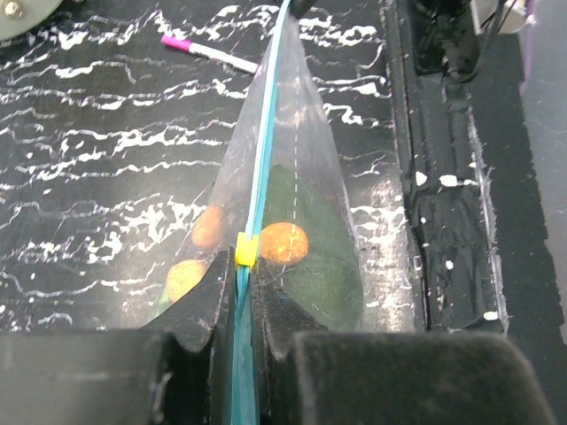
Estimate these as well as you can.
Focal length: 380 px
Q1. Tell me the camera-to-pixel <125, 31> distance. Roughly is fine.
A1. roughly 50 cm

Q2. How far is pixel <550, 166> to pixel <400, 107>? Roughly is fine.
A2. roughly 16 cm

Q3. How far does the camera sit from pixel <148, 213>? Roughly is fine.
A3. roughly 42 cm

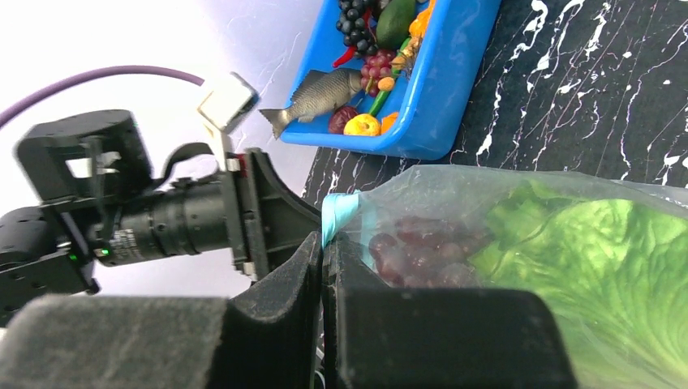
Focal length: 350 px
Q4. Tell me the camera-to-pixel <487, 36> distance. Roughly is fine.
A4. roughly 46 cm

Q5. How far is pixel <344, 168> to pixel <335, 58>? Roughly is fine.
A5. roughly 20 cm

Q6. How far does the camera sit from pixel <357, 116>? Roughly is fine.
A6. roughly 55 cm

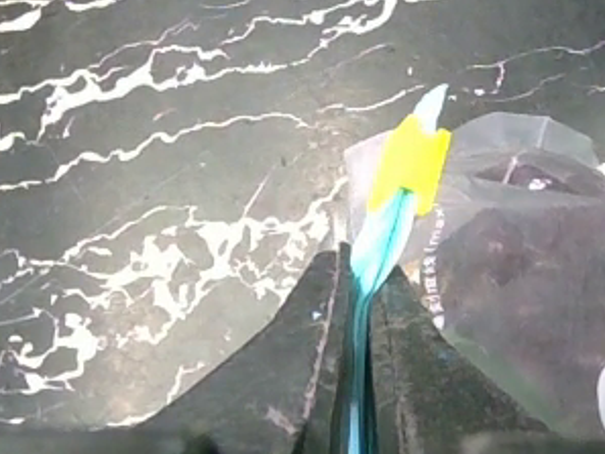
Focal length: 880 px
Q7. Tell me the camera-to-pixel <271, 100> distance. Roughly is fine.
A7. roughly 44 cm

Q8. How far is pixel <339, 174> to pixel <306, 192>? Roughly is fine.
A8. roughly 2 cm

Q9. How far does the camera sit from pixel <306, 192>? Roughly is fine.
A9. roughly 43 cm

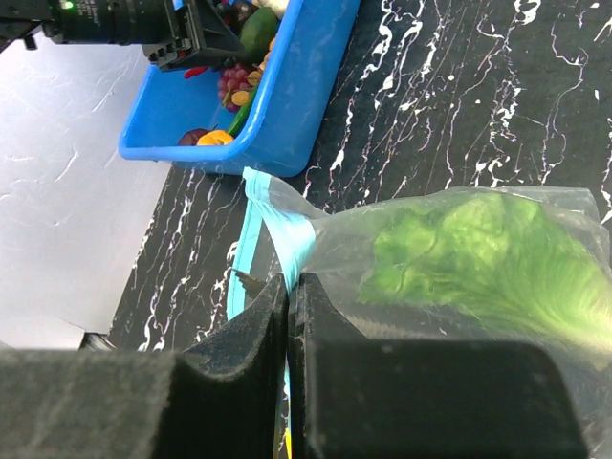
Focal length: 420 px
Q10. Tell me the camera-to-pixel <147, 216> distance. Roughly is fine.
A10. roughly 76 cm

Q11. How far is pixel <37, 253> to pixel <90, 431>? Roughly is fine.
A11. roughly 76 cm

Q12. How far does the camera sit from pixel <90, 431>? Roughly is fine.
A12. roughly 3 cm

